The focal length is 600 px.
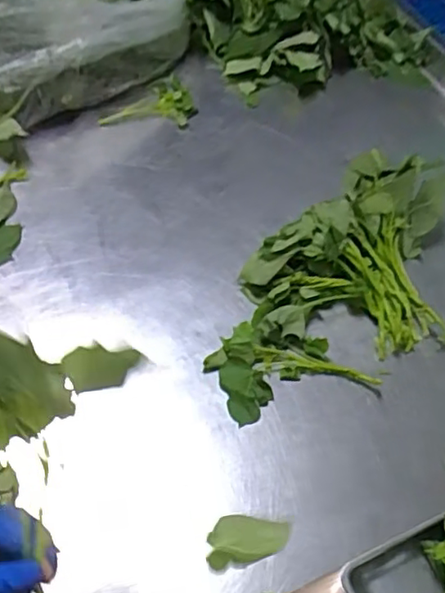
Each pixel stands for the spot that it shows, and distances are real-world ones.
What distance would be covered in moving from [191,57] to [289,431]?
59.9 cm

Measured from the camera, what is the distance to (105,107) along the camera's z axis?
0.952 meters

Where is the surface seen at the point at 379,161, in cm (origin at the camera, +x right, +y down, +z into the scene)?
(18.8, -15.0, 79.7)

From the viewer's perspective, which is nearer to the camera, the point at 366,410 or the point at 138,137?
the point at 366,410

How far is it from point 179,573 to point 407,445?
285 millimetres

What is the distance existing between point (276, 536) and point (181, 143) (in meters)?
0.634

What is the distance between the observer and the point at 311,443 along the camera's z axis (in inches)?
25.98

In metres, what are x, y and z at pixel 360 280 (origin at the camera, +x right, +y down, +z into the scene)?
(0.161, -0.011, 0.744)

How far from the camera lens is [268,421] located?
2.210ft

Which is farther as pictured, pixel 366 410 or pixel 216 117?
pixel 216 117

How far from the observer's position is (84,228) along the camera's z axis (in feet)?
2.708

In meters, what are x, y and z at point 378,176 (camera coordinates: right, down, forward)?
(0.187, -0.133, 0.797)

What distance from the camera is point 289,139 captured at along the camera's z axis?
908 millimetres

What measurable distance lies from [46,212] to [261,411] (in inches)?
15.72

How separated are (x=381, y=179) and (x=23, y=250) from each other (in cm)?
45.0

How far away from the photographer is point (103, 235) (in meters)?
0.818

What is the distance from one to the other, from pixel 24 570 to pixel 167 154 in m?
0.674

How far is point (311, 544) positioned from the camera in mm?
576

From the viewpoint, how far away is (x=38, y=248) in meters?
0.797

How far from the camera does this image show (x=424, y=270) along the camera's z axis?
0.804 m
